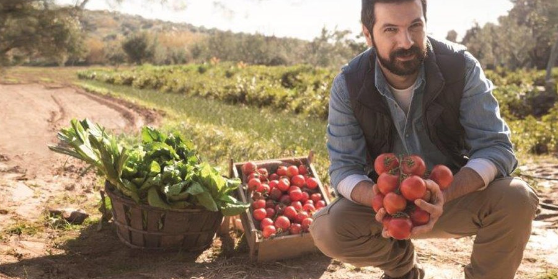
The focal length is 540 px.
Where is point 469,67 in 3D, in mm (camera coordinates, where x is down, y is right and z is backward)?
(-321, 844, -2375)

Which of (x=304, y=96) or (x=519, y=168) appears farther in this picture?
(x=304, y=96)

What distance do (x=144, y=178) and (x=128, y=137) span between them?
2.74m

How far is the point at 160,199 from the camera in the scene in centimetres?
334

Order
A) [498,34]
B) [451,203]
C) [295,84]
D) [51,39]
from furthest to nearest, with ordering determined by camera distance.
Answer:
[498,34]
[295,84]
[51,39]
[451,203]

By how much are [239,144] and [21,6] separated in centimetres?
503

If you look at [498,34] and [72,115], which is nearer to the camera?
[72,115]

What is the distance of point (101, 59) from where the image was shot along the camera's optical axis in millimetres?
38837

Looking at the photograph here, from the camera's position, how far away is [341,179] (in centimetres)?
243

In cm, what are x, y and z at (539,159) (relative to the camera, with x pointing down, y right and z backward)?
(25, 327, -666)

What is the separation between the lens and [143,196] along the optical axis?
344cm

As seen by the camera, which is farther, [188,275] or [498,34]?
[498,34]

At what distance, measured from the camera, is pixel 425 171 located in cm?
217

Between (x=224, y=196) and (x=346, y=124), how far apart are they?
4.06 ft

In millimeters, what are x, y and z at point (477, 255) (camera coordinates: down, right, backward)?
(496, 849, -2278)

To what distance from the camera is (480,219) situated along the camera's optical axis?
228cm

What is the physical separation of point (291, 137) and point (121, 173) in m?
3.73

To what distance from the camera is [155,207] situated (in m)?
3.37

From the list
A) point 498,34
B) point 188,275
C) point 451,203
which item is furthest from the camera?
point 498,34

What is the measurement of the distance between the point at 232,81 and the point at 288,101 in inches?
116

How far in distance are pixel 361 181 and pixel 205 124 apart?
20.7 feet

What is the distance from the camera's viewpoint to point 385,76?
8.09 feet

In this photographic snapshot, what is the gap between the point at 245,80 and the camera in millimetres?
13930
